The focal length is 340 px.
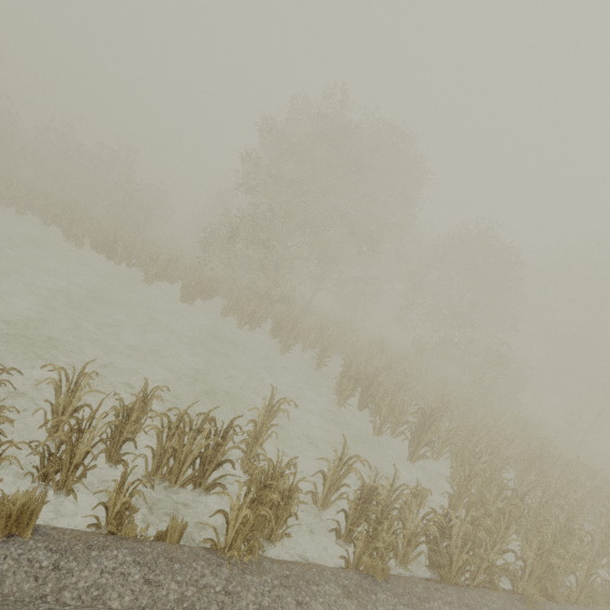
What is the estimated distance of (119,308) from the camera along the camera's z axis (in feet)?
47.7

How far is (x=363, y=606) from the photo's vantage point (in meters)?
5.02

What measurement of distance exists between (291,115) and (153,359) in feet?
62.3

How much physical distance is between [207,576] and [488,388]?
69.8ft

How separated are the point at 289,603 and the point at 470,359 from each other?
2281cm

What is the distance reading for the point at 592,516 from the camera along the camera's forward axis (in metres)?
13.3

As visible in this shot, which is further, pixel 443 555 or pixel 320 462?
pixel 320 462

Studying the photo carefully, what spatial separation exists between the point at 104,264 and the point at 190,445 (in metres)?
17.4

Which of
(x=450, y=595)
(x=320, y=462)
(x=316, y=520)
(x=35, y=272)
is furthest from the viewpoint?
(x=35, y=272)

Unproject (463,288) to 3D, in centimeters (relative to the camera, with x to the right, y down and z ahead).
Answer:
(1232, -129, 2642)

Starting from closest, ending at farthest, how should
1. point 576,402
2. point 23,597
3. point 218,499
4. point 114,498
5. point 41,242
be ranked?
point 23,597, point 114,498, point 218,499, point 41,242, point 576,402

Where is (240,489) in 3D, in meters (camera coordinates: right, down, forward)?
(-0.95, 2.71, 5.10)

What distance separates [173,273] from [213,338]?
23.5ft

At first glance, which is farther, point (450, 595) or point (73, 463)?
point (450, 595)

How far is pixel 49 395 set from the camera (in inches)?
316

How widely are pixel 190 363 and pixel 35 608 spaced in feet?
29.5

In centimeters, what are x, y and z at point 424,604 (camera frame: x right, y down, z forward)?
(192, 478, 550)

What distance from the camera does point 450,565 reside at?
6701mm

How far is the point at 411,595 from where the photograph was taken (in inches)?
220

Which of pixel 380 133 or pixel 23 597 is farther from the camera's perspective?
pixel 380 133

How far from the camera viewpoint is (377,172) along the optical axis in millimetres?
23637

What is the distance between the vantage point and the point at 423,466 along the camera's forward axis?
11.8 metres

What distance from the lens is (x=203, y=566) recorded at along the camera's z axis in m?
4.67
